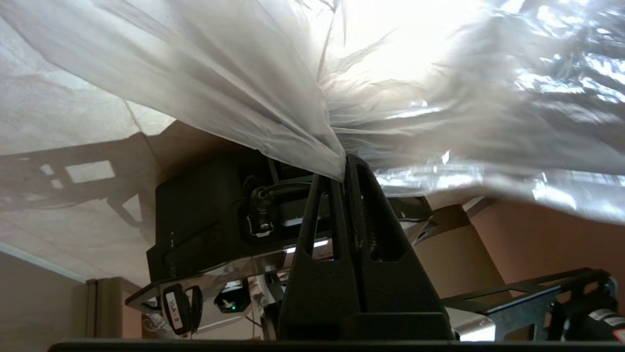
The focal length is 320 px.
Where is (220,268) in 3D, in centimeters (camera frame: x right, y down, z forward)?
(-10.4, 10.8, 38.2)

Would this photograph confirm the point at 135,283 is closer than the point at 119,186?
No

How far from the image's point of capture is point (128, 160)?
55.8 centimetres

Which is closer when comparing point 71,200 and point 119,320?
point 71,200

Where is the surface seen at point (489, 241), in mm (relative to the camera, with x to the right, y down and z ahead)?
(764, 260, 1299)

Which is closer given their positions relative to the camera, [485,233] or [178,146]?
[178,146]

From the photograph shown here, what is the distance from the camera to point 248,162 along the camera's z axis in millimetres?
518

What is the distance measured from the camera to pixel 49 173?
535mm

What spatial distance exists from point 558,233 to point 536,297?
0.857m

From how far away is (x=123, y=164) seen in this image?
565mm

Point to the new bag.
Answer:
[234, 83]

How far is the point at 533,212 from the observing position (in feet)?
3.700

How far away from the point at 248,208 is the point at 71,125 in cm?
29.8

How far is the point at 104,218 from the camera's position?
70.1cm

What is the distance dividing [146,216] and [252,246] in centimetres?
47.7

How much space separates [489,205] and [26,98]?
1.462 metres

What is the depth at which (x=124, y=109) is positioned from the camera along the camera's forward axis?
0.464m

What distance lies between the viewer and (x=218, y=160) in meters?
0.538
